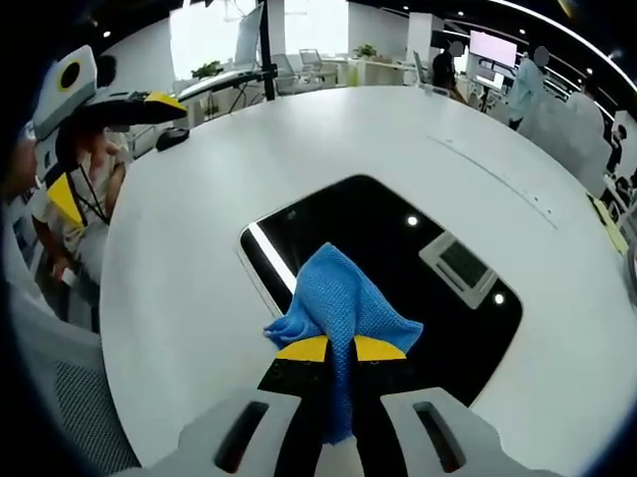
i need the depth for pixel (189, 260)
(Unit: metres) 0.181 m
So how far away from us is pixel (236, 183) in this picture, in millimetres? 254 mm
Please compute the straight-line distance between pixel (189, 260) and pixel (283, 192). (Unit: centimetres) 12.5 cm
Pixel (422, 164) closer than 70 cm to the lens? yes
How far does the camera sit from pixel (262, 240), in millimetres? 186 mm
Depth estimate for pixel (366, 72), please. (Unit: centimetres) 289.1 cm
